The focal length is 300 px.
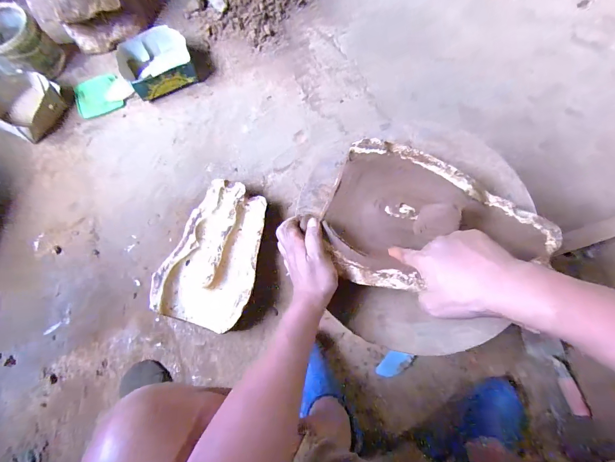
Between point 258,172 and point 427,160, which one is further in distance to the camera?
point 258,172

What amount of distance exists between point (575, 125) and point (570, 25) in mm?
353

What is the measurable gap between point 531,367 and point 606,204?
563mm

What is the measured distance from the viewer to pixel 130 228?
813mm

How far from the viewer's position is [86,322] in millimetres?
736

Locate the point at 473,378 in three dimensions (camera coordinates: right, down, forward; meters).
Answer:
(0.388, 0.344, 0.703)

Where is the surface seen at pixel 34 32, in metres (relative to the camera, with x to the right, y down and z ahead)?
(-0.780, -0.566, 0.859)

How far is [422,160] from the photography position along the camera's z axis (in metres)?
0.478

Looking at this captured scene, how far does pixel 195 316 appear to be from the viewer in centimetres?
69.5

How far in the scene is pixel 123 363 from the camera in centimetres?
70.4

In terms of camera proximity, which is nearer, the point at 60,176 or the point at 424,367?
the point at 424,367

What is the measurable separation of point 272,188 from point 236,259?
212 millimetres

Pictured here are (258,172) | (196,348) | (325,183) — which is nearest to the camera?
(325,183)

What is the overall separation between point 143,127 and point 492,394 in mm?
1157

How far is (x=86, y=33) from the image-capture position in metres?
0.898

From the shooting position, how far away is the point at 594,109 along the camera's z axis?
0.960 meters

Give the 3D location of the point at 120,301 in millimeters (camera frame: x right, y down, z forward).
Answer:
(-464, 176, 744)

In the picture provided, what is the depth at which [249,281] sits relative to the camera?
0.688 m

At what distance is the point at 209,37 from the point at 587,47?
1.250 m

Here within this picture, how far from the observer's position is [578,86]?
0.986 metres

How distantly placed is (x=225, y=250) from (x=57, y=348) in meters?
0.456

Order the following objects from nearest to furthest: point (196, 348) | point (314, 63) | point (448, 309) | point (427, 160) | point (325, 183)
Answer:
point (448, 309) → point (427, 160) → point (325, 183) → point (196, 348) → point (314, 63)

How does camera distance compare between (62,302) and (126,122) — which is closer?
(62,302)
